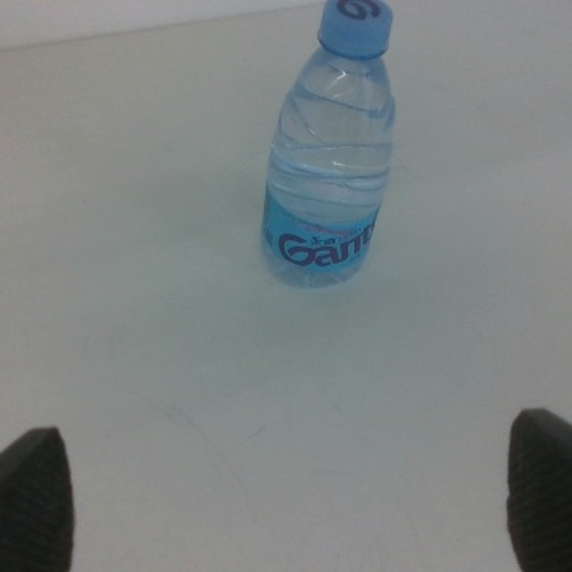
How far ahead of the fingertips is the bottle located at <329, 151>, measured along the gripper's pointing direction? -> 249 millimetres
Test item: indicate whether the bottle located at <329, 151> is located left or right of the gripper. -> Right
